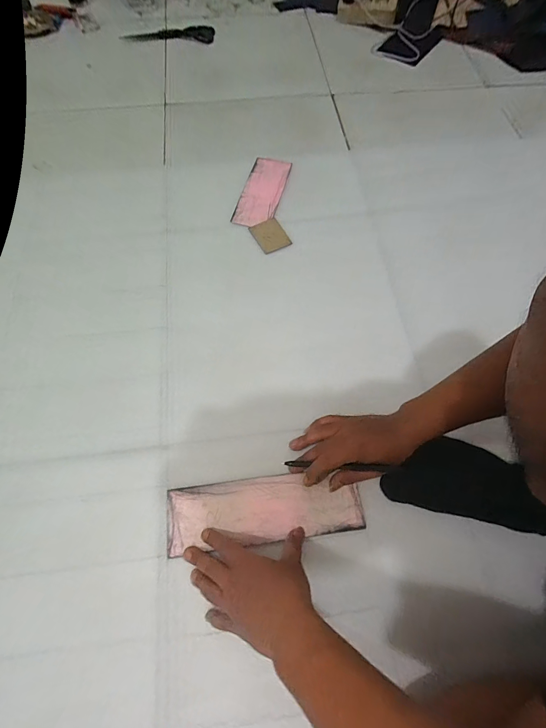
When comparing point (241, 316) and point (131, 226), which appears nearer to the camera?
point (241, 316)

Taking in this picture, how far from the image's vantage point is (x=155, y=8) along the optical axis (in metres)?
0.901

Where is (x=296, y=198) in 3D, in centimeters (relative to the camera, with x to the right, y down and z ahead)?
(4.5, -32.2, 65.4)

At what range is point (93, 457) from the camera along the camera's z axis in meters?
0.470

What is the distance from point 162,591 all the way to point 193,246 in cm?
52.5

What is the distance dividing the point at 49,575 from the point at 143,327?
1.148 feet

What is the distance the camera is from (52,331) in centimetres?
53.1

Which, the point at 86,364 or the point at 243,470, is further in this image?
the point at 86,364

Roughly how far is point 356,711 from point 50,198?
86.3cm

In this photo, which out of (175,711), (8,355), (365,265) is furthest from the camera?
(365,265)

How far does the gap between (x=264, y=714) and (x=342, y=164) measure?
882 millimetres

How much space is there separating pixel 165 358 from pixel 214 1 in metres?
1.047

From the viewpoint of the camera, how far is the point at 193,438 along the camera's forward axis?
0.485 metres

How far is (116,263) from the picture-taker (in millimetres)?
606

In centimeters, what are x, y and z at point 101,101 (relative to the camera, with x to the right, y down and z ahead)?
(-39.3, -60.1, 77.3)

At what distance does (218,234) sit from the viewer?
0.617 meters

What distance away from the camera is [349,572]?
1.364 ft

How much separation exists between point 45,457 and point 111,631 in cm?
23.4

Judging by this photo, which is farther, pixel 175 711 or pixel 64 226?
pixel 64 226

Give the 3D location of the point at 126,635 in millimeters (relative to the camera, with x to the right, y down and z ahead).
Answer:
(-172, 317, 394)

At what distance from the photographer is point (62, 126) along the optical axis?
0.730 metres

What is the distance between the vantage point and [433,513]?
0.431 m

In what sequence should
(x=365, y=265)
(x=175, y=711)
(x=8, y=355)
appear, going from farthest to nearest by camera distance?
(x=365, y=265), (x=8, y=355), (x=175, y=711)
